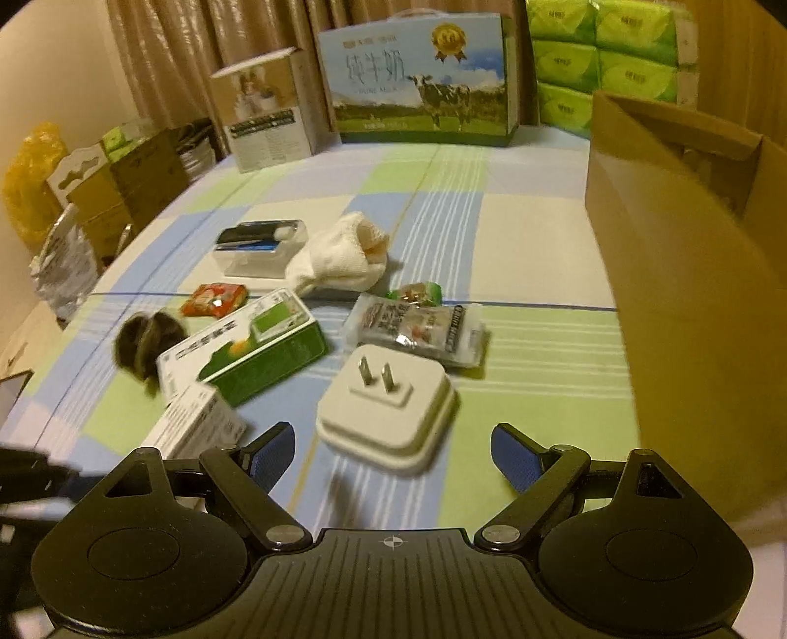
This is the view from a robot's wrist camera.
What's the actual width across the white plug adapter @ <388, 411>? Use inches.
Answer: Approximately 2.5 in
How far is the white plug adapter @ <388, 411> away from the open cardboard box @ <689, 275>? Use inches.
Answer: Approximately 6.1 in
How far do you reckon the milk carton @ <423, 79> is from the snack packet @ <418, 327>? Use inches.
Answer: Approximately 15.7 in
